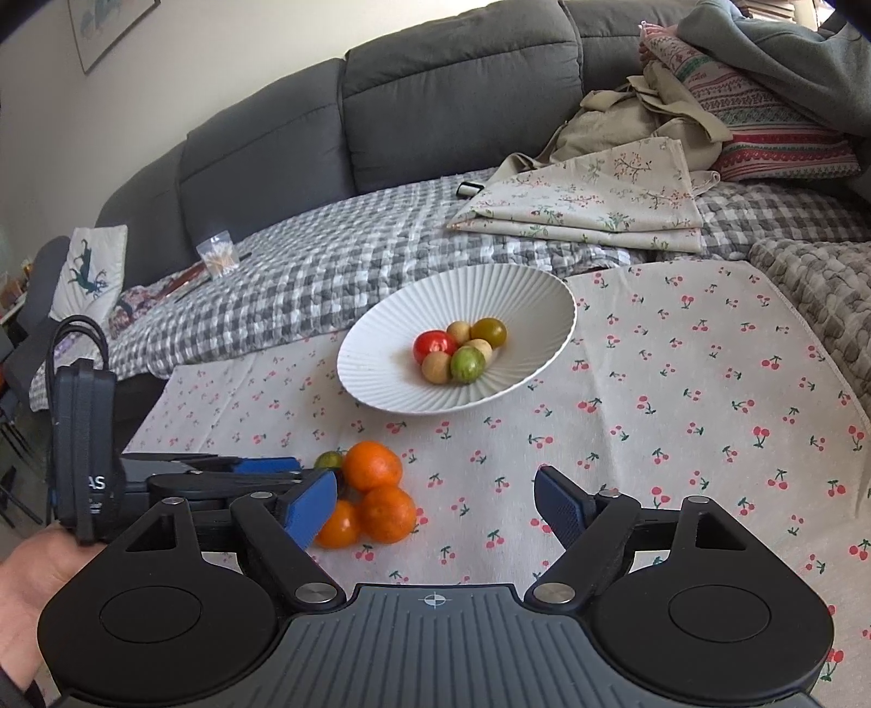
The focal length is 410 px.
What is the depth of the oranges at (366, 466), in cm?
29.0
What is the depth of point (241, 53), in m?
0.883
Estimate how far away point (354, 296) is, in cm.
48.1
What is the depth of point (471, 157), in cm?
78.3
